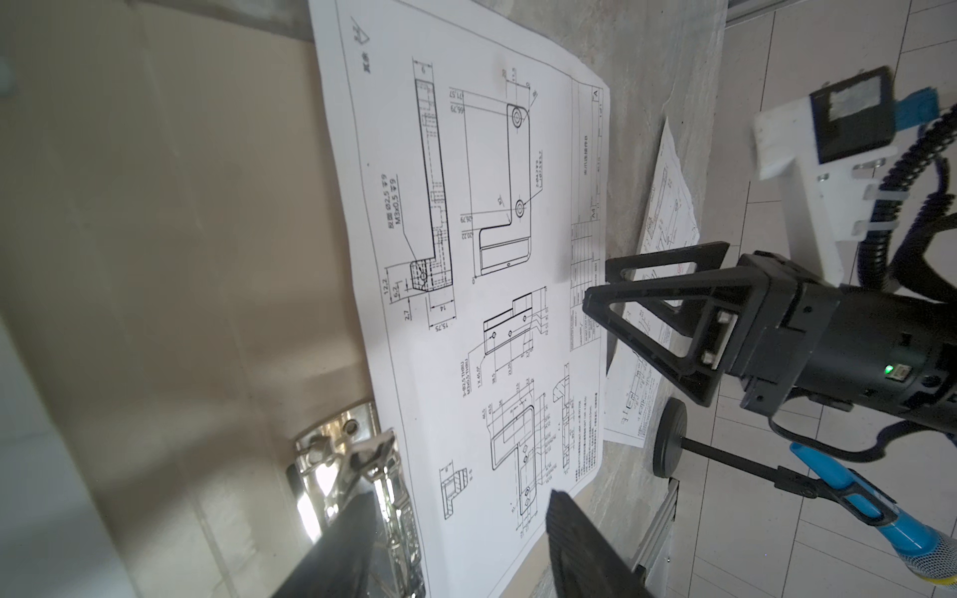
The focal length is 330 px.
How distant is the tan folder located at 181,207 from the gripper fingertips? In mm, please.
103 millimeters
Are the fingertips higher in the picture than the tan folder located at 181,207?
no
